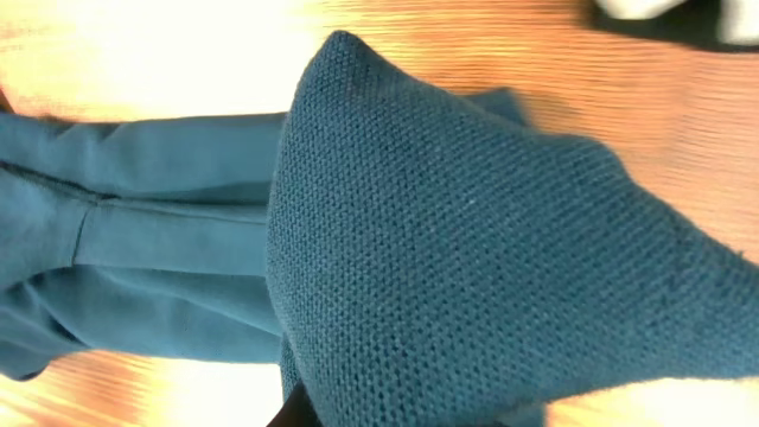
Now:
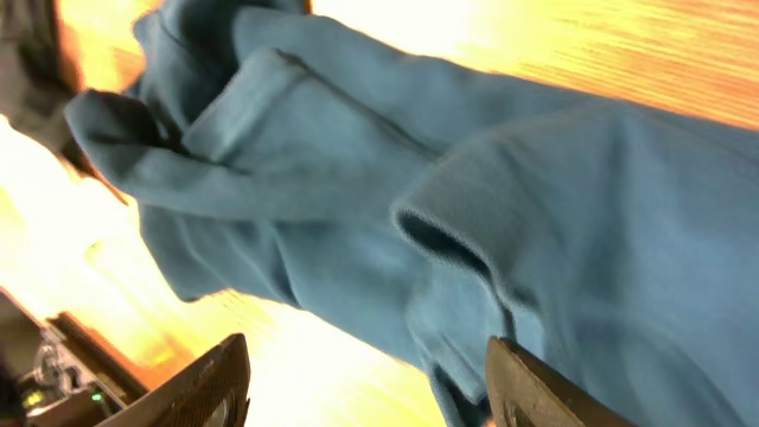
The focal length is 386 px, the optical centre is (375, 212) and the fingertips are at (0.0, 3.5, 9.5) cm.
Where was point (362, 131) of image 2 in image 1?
[42, 196]
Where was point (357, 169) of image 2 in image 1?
[44, 226]
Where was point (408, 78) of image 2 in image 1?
[70, 145]
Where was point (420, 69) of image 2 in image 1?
[76, 136]
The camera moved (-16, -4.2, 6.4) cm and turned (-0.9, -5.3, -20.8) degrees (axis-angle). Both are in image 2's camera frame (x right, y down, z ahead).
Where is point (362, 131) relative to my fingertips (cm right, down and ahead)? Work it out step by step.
In image 1: (42, 196)
Lens distortion: small
Without the rotation = (42, 196) rotated by (0.9, 5.3, 20.8) degrees = (124, 88)
Shift in x = 124 - 362 = -238 px
Pixels from centre = 124 - 375 = -251 px
Depth = (focal length × move right - pixels from centre × move ahead) / shift = (386 × (-16) - (-251) × 6.4) / (-238) = (-6176 - (-1606.4)) / (-238) = -4569.6 / (-238) = 19.2 cm
Right of the camera = (x - centre x) × depth / focal length = (362 - 375) × 19.2 / 386 = -0.6 cm
Down from the camera = (y - centre y) × depth / focal length = (131 - 212) × 19.2 / 386 = -4.0 cm
From the fingertips = (right, down, depth) - fingertips = (-0.6, -4.0, 19.2) - (0.0, 3.5, 9.5) = (-0.6, -7.5, 9.7) cm
Would the fingertips close on that exact spot? no
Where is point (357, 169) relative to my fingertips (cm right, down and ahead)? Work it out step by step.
In image 1: (44, 226)
Lens distortion: small
Without the rotation = (44, 226) rotated by (0.9, 5.3, 20.8) degrees = (117, 115)
Shift in x = 117 - 357 = -240 px
Pixels from centre = 117 - 375 = -258 px
Depth = (focal length × move right - pixels from centre × move ahead) / shift = (386 × (-16) - (-258) × 6.4) / (-240) = (-6176 - (-1651.2)) / (-240) = -4524.8 / (-240) = 18.9 cm
Right of the camera = (x - centre x) × depth / focal length = (357 - 375) × 18.9 / 386 = -0.9 cm
Down from the camera = (y - centre y) × depth / focal length = (169 - 212) × 18.9 / 386 = -2.1 cm
From the fingertips = (right, down, depth) - fingertips = (-0.9, -2.1, 18.9) - (0.0, 3.5, 9.5) = (-0.9, -5.6, 9.4) cm
Would the fingertips close on that exact spot? no
